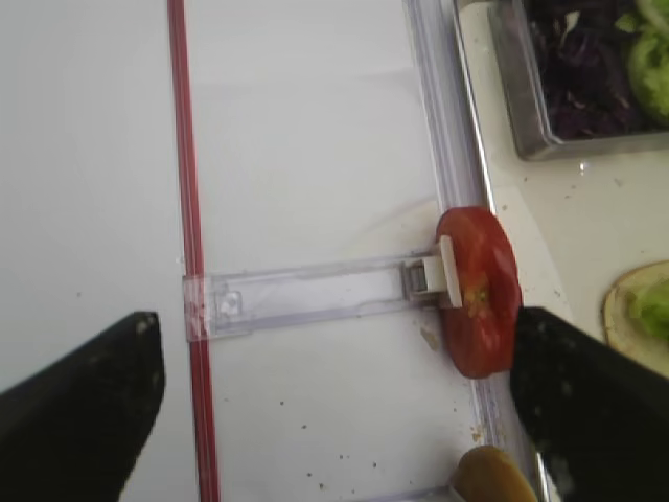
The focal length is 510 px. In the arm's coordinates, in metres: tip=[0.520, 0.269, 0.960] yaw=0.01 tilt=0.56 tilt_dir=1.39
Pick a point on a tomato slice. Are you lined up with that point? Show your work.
Tomato slice: at (479, 329)
Spot straight below the gripper: (297, 327)
Offset right in the picture ≈ 0.090 m
Offset up in the picture ≈ -0.001 m
Picture right, in the arm's axes = (cos(yaw), sin(yaw)) = (cos(0.01), sin(0.01)) = (1.000, 0.010)
Picture up, in the arm's axes = (-sin(yaw), cos(yaw)) = (-0.010, 1.000)
Move = offset right · picture right + offset up · picture up = 0.090 · (1.000, 0.010) + (-0.001) · (-0.010, 1.000) = (0.090, 0.000) m
Target = tip + move = (0.520, 0.269) + (0.090, 0.000) = (0.610, 0.269) m
Distance to move = √(0.090² + 0.000²) = 0.090 m
Lined up (within 0.02 m)? 0.090 ≥ 0.02, so no
